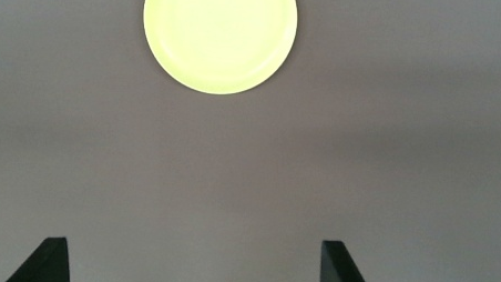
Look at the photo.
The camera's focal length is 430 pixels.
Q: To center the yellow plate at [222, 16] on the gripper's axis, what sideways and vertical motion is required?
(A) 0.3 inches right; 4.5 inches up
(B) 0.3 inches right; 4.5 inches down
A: (A) 0.3 inches right; 4.5 inches up
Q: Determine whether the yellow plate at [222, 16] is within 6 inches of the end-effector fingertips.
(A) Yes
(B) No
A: (B) No
